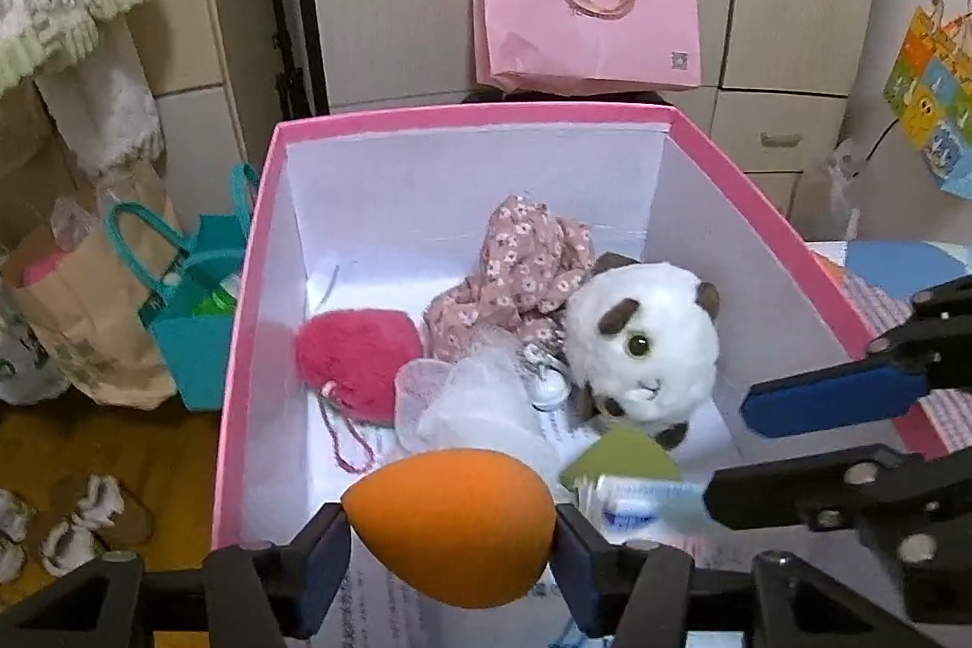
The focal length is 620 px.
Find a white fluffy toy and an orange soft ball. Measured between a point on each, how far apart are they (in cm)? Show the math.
White fluffy toy: at (641, 337), depth: about 23.6 cm
Orange soft ball: at (460, 525), depth: about 14.0 cm
Gap in the image plane: about 8.9 cm
Depth gap = 23.6 - 14.0 = 9.6 cm
Straight-line distance = sqrt(gap in the image plane^2 + depth gap^2) = sqrt(8.9^2 + 9.6^2) = 13.1 cm
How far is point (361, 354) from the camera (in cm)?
27.3
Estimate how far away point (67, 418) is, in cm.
115.9
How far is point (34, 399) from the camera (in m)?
0.98
